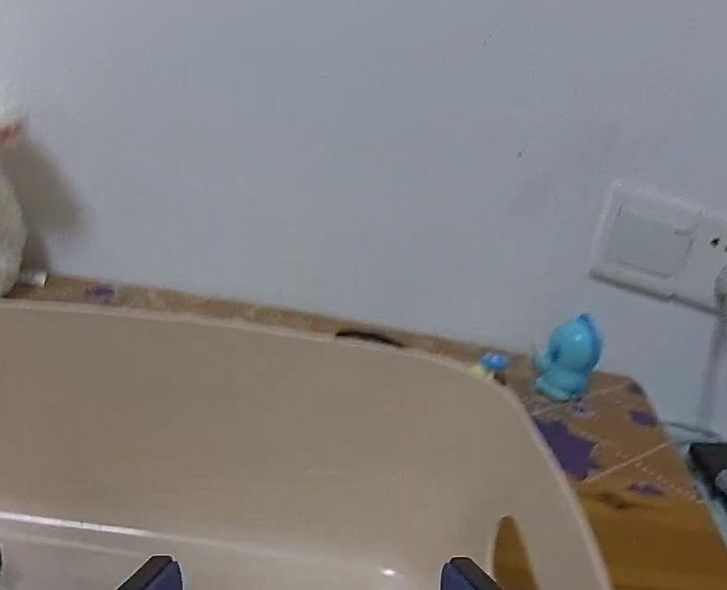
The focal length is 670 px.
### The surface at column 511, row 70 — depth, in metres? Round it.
0.53 metres

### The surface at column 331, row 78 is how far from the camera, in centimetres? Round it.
54 centimetres

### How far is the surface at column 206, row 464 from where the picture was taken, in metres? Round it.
0.30 metres

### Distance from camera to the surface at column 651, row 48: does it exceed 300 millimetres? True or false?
True

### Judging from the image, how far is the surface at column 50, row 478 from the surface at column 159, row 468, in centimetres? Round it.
6 centimetres

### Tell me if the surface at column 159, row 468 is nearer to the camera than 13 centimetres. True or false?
False

